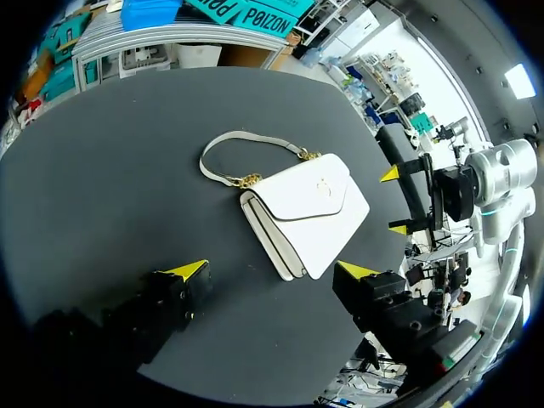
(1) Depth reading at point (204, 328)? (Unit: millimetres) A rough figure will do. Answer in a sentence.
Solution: I'd estimate 164 mm.
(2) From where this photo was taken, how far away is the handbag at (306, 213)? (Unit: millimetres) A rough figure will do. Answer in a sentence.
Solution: Its depth is about 227 mm.
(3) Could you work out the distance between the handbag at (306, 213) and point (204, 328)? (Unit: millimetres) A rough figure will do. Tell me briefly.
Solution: approx 194 mm
